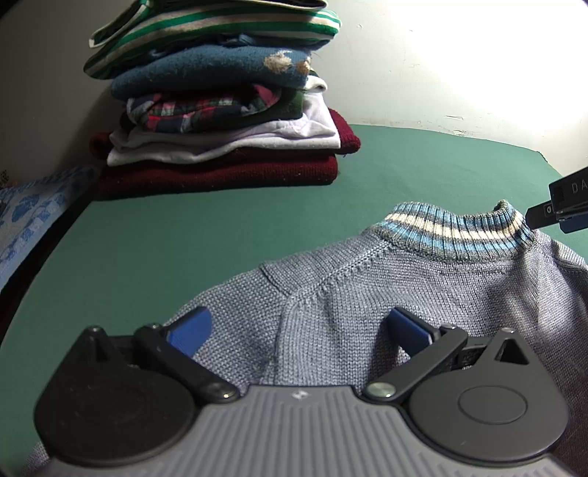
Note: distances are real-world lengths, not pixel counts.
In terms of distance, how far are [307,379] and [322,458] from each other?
85mm

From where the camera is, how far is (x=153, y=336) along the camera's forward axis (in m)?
0.083

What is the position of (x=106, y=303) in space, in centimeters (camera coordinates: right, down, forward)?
(-14.6, 4.3, 16.1)

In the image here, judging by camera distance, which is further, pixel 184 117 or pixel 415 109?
pixel 415 109

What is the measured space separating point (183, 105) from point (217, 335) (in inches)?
8.46

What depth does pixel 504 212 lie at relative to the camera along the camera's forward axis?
0.192 m

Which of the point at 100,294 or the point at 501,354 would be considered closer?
the point at 501,354

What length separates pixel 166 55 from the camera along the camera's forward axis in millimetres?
194

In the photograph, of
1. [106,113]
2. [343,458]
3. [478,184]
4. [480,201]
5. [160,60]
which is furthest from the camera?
[106,113]

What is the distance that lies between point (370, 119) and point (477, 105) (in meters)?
0.227

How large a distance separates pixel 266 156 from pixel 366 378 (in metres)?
0.212

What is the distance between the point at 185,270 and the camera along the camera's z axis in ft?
0.617

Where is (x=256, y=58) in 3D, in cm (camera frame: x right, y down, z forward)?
(-4.2, -16.5, 19.8)

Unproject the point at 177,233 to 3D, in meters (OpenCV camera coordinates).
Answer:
(-0.109, -0.011, 0.218)

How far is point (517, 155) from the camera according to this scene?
39.1 cm

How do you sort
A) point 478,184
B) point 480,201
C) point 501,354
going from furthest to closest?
point 478,184 > point 480,201 > point 501,354

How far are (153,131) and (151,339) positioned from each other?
0.225 m

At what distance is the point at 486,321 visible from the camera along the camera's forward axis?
0.143 metres

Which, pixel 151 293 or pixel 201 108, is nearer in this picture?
pixel 151 293

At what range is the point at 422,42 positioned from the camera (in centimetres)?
32.9

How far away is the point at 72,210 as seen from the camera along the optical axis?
0.334 meters

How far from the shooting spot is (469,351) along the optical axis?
0.083 meters

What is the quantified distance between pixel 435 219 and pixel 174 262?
203 millimetres
